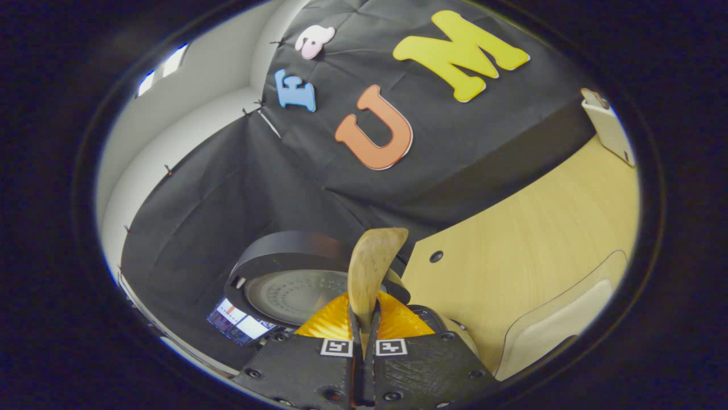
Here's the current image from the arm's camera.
Input: Which one's nearer, point (415, 188) or point (398, 96)?
Output: Point (398, 96), I think.
Input: In terms of distance to the camera, which is greater: point (419, 193) or point (331, 169)?
Output: It's point (331, 169).
Input: Estimate the real-world distance between point (398, 96) and point (436, 177). Use mm.
Output: Roughly 345 millimetres in a straight line.
Input: Point (419, 193) to point (423, 168), how far (mm)?
Output: They're about 120 millimetres apart.
Input: I'd like the distance from the camera to point (417, 171). Use mm.
Output: Approximately 640 millimetres.
Input: How distant is point (417, 171) from point (415, 188) (mm)?
Output: The distance is about 81 millimetres.
